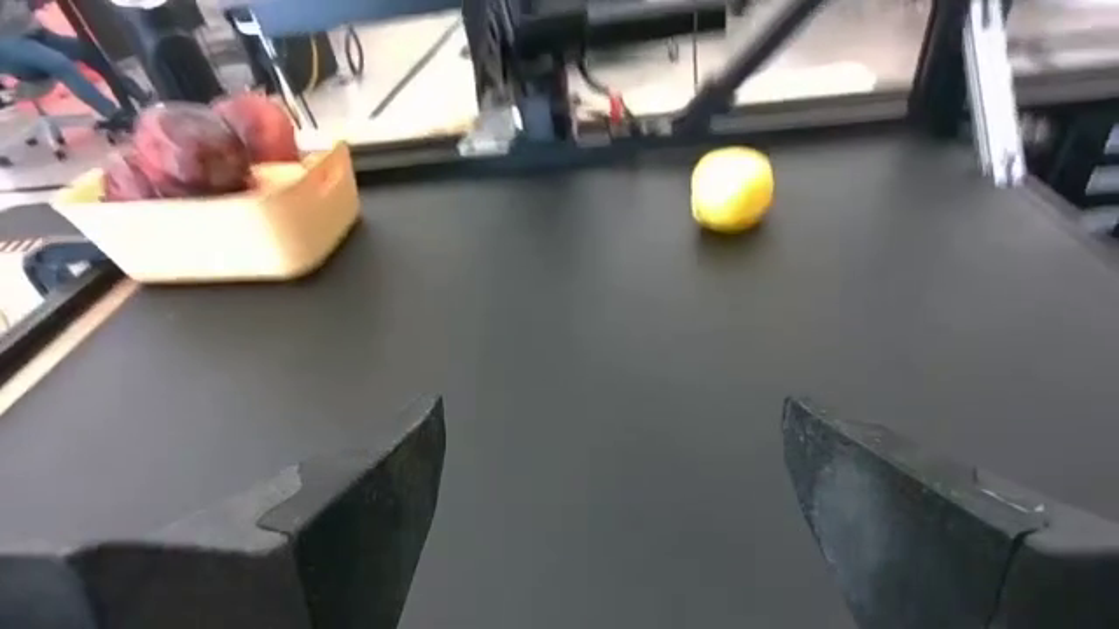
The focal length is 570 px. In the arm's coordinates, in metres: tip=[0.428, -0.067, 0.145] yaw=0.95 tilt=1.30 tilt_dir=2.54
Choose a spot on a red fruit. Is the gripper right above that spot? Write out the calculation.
Red fruit: at (193, 154)
Where the gripper would land: below the picture
Gap right in the picture ≈ -0.256 m
Gap up in the picture ≈ 0.282 m
Picture right, in the arm's axes = (cos(yaw), sin(yaw)) = (cos(0.95), sin(0.95)) = (0.582, 0.813)
Picture up, in the arm's axes = (-sin(yaw), cos(yaw)) = (-0.813, 0.582)
Move = gap right × picture right + gap up × picture up = -0.256 × (0.582, 0.813) + 0.282 × (-0.813, 0.582) = (-0.378, -0.044) m
Goal = tip + move = (0.428, -0.067) + (-0.378, -0.044) = (0.050, -0.111) m
Distance to move = √((-0.378)² + (-0.044)²) = 0.381 m
Lined up (within 0.02 m)? 0.381 ≥ 0.02, so no
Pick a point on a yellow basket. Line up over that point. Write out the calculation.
Yellow basket: at (263, 235)
Where the gripper would land: below the picture
Gap right in the picture ≈ -0.239 m
Gap up in the picture ≈ 0.291 m
Picture right, in the arm's axes = (cos(yaw), sin(yaw)) = (cos(0.95), sin(0.95)) = (0.582, 0.813)
Picture up, in the arm's axes = (-sin(yaw), cos(yaw)) = (-0.813, 0.582)
Move = gap right × picture right + gap up × picture up = -0.239 × (0.582, 0.813) + 0.291 × (-0.813, 0.582) = (-0.376, -0.025) m
Goal = tip + move = (0.428, -0.067) + (-0.376, -0.025) = (0.052, -0.092) m
Distance to move = √((-0.376)² + (-0.025)²) = 0.377 m
Lined up to begin with (within 0.02 m)? 0.377 ≥ 0.02, so no
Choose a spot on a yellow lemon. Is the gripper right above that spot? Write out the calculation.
Yellow lemon: at (731, 175)
Where the gripper would land: below the picture
Gap right in the picture ≈ 0.102 m
Gap up in the picture ≈ 0.310 m
Picture right, in the arm's axes = (cos(yaw), sin(yaw)) = (cos(0.95), sin(0.95)) = (0.582, 0.813)
Picture up, in the arm's axes = (-sin(yaw), cos(yaw)) = (-0.813, 0.582)
Move = gap right × picture right + gap up × picture up = 0.102 × (0.582, 0.813) + 0.310 × (-0.813, 0.582) = (-0.193, 0.263) m
Goal = tip + move = (0.428, -0.067) + (-0.193, 0.263) = (0.235, 0.196) m
Distance to move = √((-0.193)² + 0.263²) = 0.326 m
Lined up (within 0.02 m)? 0.326 ≥ 0.02, so no
